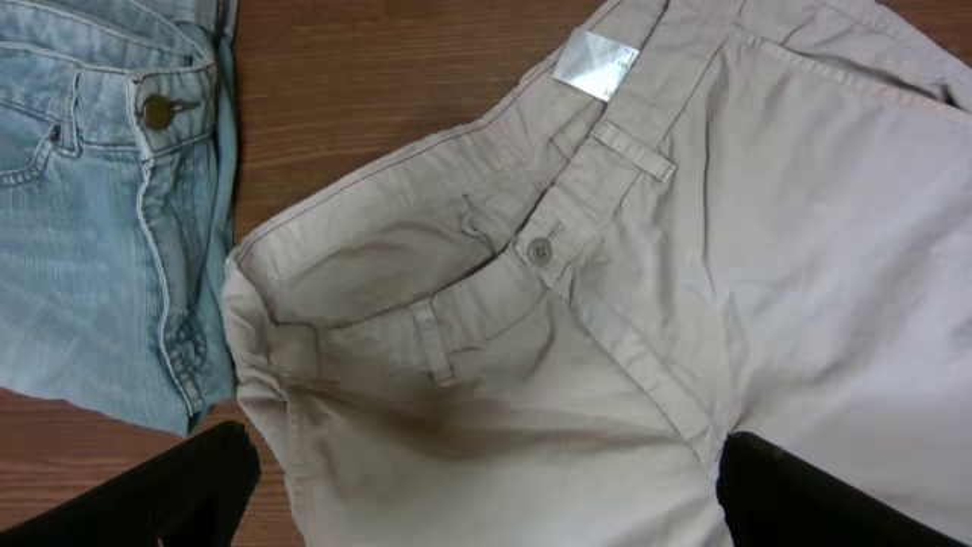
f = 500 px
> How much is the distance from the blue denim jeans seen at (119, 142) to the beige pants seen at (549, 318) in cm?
about 26.0 cm
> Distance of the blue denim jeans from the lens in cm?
about 25.1 cm
